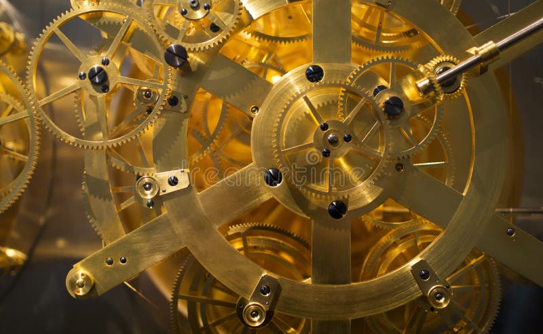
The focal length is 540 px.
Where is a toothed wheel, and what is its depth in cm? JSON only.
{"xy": [100, 77], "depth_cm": 37.8}
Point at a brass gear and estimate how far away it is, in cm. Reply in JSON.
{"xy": [343, 148], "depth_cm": 37.2}
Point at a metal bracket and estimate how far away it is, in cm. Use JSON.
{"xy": [432, 286], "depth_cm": 39.0}
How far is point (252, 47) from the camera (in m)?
0.424
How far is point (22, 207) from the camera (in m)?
0.456
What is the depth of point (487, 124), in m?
0.403
